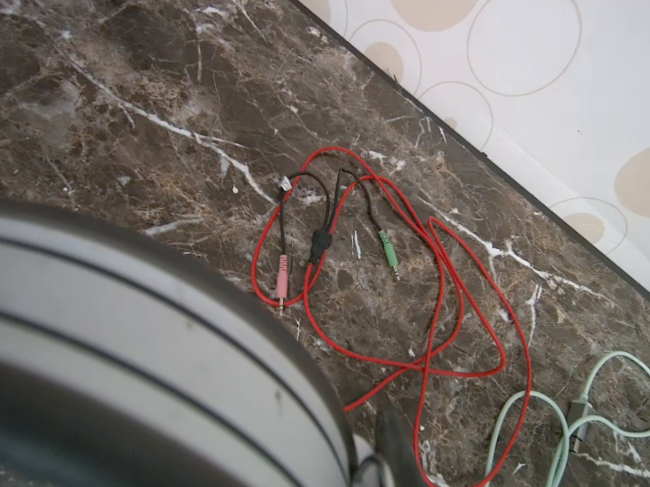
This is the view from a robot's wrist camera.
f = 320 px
how far away is the spot at <305, 86> from the camera in this shot
[metres] about 0.347 m
Is the spot at <456, 133> more distant from the camera than 0.2 m? yes
So which is further, the spot at <234, 220> or the spot at <606, 390>? the spot at <606, 390>
Depth of the spot at <527, 66> from the viewer in metres? about 0.328 m
